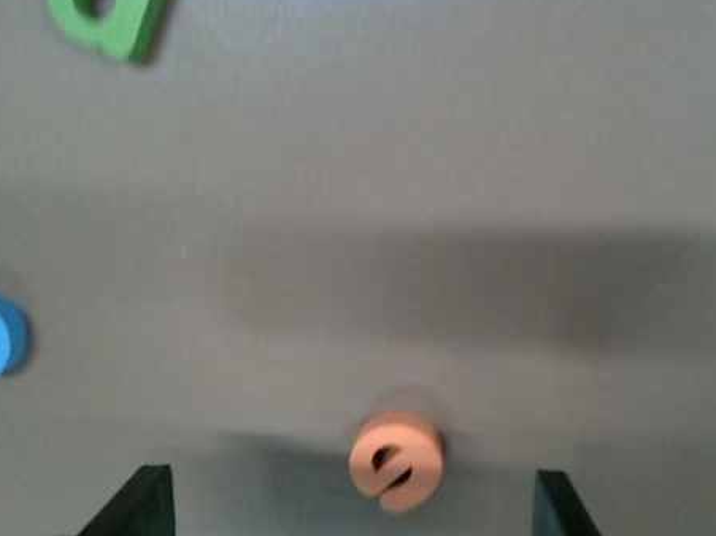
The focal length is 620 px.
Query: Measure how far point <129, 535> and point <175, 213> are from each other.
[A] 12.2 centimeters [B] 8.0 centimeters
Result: [B] 8.0 centimeters
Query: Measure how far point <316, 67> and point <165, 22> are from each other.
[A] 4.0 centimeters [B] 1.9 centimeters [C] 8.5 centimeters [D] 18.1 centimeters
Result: [A] 4.0 centimeters
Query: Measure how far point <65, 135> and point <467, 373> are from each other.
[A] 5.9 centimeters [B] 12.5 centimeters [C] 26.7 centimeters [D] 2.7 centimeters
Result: [B] 12.5 centimeters
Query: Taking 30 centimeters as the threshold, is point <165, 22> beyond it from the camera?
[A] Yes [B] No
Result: [B] No
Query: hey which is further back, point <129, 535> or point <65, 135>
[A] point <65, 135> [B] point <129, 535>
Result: [A] point <65, 135>
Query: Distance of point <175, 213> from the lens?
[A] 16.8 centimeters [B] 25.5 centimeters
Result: [A] 16.8 centimeters
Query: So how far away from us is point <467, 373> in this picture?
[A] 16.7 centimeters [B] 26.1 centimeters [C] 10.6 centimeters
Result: [A] 16.7 centimeters
